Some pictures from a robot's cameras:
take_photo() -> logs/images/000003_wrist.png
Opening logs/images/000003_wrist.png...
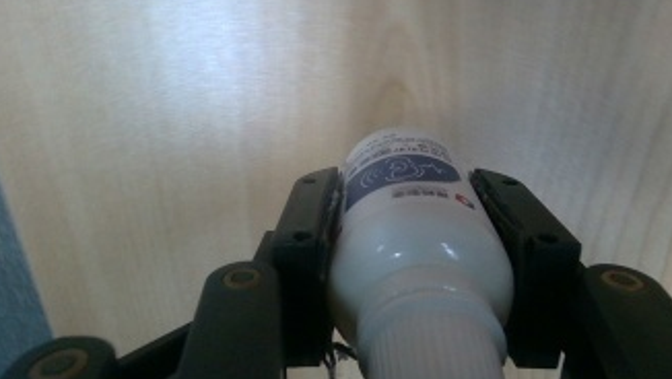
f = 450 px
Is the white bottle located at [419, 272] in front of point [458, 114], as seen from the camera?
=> yes
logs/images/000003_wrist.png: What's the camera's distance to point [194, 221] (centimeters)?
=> 15.3 cm
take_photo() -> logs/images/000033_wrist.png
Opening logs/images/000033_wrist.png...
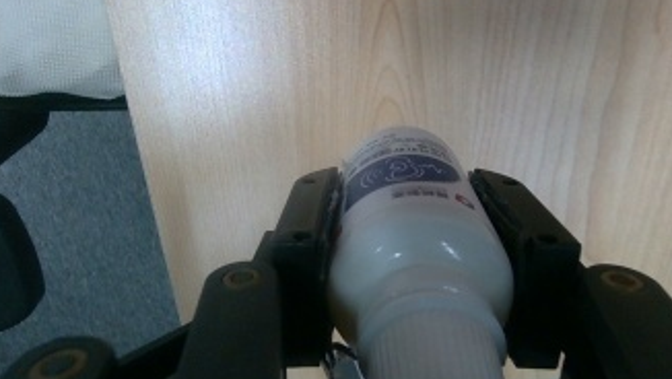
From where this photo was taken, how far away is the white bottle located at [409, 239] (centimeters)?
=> 7.2 cm
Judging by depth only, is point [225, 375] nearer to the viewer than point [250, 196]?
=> yes
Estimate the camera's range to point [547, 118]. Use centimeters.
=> 22.3 cm
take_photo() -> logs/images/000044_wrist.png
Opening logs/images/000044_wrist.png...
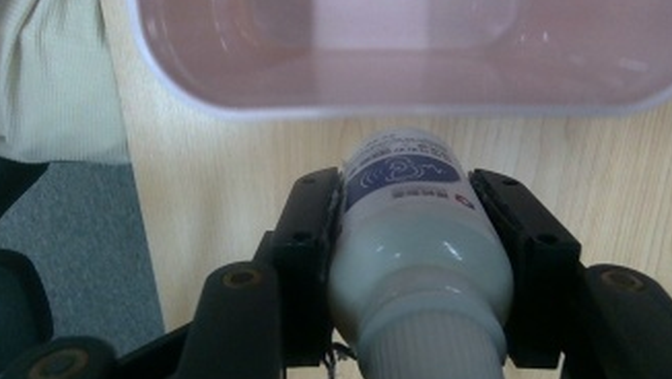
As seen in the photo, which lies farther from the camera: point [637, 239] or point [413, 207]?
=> point [637, 239]
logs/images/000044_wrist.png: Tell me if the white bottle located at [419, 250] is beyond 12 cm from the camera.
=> no
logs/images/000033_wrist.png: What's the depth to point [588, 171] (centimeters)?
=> 23.5 cm
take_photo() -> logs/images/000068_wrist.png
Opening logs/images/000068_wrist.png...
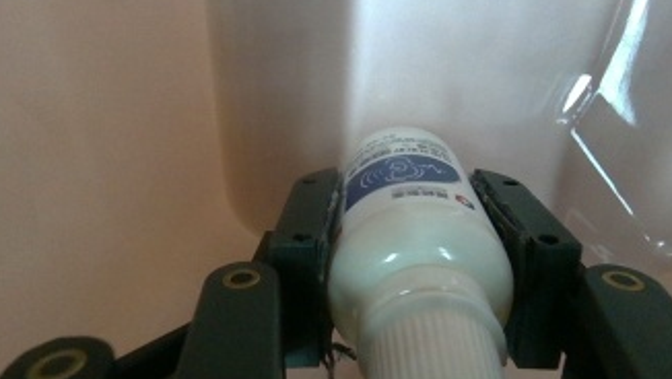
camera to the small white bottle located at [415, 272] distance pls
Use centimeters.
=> 6.9 cm
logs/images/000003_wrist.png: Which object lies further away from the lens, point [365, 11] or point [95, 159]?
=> point [95, 159]
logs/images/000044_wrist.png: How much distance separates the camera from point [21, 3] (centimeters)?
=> 25.8 cm
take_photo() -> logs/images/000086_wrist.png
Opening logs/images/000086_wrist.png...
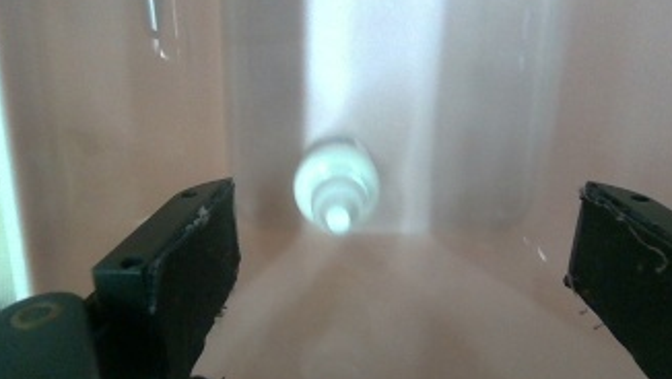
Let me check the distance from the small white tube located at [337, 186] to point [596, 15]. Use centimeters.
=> 13.8 cm
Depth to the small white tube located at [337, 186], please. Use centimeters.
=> 14.1 cm
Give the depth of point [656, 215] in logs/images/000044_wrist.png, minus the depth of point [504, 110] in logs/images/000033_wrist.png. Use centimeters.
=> 6.2 cm
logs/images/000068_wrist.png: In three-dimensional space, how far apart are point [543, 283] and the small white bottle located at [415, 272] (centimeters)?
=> 2.3 cm
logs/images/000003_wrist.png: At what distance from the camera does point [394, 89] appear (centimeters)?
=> 13.2 cm
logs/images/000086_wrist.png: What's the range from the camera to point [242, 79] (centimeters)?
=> 19.6 cm
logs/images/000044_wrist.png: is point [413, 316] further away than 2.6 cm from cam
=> yes
